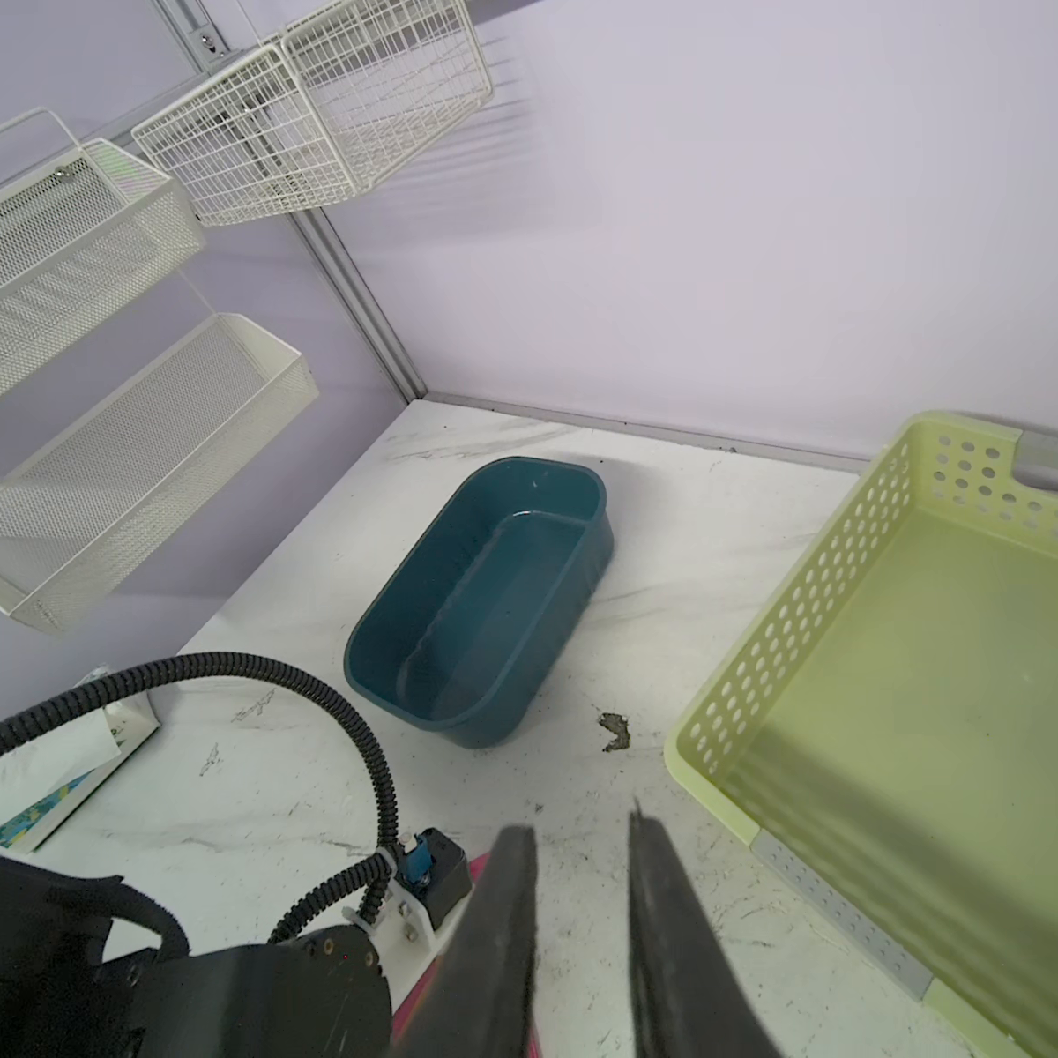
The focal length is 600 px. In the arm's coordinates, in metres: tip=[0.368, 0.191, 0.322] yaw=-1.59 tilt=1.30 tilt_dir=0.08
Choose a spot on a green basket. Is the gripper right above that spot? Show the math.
Green basket: at (792, 659)
Spot straight below the gripper: below the image
Error right in the image ~ 0.062 m
Error up in the image ~ 0.191 m
Image right, in the arm's axes = (cos(yaw), sin(yaw)) = (cos(-1.59), sin(-1.59)) = (-0.019, -1.000)
Image up, in the arm's axes = (-sin(yaw), cos(yaw)) = (1.000, -0.019)
Move = error right * image right + error up * image up = 0.062 * (-0.019, -1.000) + 0.191 * (1.000, -0.019) = (0.190, -0.066) m
New position = tip + move = (0.368, 0.191) + (0.190, -0.066) = (0.558, 0.125) m
Distance to move = sqrt(0.190**2 + (-0.066)**2) = 0.201 m
Lined up (within 0.02 m)? 0.201 >= 0.02, so no
